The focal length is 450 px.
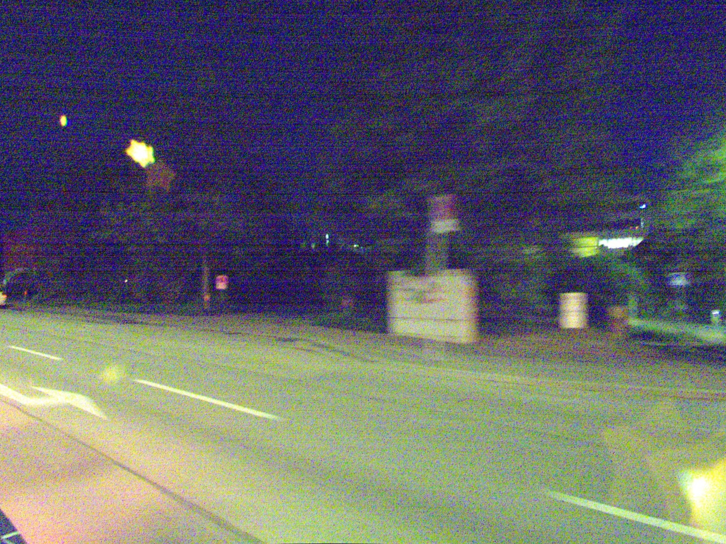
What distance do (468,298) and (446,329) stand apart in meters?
0.88

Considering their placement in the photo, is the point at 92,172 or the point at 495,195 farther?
the point at 92,172

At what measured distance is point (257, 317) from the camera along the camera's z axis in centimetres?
1819

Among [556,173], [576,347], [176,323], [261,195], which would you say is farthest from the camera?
[261,195]

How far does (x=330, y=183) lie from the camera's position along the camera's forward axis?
47.6 ft

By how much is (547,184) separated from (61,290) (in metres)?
28.8

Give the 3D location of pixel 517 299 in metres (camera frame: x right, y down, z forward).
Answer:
(3.92, 0.69, 11.87)

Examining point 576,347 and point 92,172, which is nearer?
point 576,347

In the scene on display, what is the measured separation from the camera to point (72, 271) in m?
27.8

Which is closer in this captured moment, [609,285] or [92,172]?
[609,285]

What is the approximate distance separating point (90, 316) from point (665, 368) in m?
20.9

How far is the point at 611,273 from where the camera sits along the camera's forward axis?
808 inches

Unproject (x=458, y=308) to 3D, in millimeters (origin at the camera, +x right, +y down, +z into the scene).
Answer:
(2269, 856, 11069)

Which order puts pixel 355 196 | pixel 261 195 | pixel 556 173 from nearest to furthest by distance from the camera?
1. pixel 556 173
2. pixel 355 196
3. pixel 261 195

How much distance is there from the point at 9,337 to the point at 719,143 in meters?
21.4

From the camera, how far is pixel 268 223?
68.4ft

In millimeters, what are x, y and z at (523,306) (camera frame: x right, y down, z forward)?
(4049, 844, 11795)

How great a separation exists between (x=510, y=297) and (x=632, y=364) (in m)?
3.08

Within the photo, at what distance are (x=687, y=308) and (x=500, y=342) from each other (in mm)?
43486

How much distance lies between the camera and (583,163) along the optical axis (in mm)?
11531

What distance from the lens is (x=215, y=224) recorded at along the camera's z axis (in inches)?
708

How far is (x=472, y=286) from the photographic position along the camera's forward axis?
11434mm

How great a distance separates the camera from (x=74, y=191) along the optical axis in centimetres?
2599
